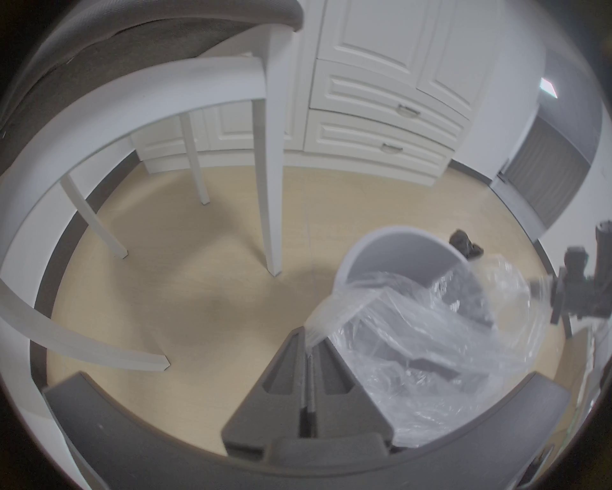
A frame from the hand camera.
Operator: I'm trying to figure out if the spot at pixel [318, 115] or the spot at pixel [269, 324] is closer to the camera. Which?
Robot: the spot at pixel [269, 324]
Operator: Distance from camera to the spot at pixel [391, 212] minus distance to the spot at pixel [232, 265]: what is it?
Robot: 20.4 cm
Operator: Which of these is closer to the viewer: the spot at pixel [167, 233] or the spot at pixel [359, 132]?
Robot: the spot at pixel [167, 233]
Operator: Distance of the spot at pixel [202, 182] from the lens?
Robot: 45.1 cm
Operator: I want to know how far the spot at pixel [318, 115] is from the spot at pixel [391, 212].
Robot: 46.6 cm
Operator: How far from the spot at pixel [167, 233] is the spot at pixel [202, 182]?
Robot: 19.6 cm
